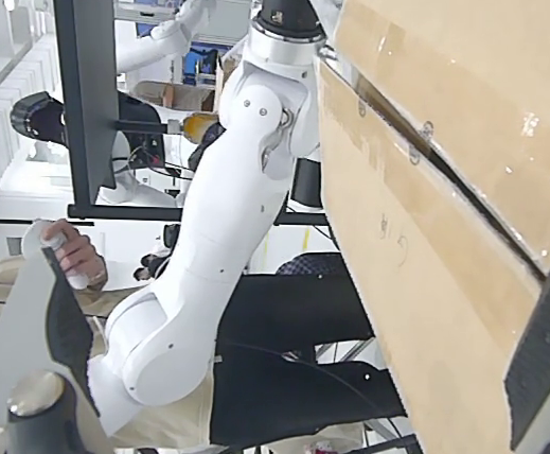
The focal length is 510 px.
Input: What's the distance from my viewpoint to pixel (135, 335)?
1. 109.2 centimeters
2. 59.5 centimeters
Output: 2
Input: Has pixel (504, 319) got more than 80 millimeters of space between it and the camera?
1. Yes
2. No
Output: 1
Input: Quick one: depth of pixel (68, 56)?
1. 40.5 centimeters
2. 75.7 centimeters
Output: 2
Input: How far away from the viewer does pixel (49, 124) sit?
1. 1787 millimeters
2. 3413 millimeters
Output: 1
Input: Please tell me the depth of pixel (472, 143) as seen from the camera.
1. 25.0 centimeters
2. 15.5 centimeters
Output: 2
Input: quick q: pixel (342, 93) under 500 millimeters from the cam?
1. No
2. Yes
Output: 2
